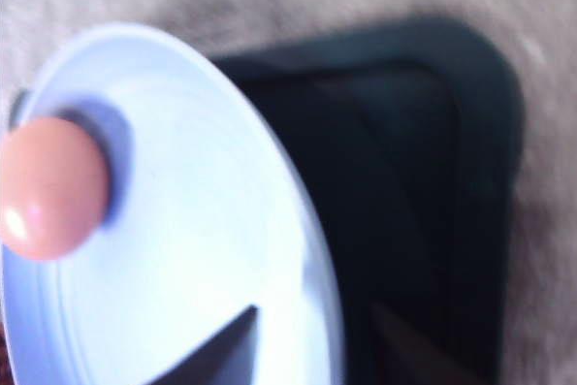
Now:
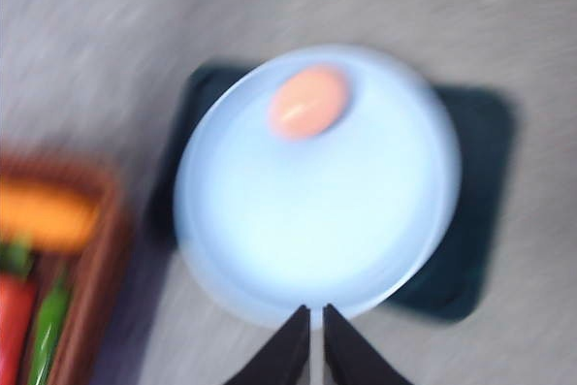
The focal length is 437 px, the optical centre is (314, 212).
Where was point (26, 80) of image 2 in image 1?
out of view
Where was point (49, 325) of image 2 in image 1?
out of view
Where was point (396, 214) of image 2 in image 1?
[265, 368]
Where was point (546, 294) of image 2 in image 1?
out of view
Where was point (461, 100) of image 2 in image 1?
[330, 82]
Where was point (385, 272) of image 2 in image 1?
out of view
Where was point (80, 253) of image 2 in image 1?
out of view
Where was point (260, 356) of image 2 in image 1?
on the gripper
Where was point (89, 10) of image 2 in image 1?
out of view
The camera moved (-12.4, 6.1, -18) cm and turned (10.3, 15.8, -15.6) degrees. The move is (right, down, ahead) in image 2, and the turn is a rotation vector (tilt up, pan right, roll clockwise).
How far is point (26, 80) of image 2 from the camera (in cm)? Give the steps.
In image 1: out of view, so can't triangulate
Estimated depth ~ 46.1 cm
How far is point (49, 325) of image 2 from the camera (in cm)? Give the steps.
In image 1: out of view, so can't triangulate
Estimated depth ~ 33.1 cm
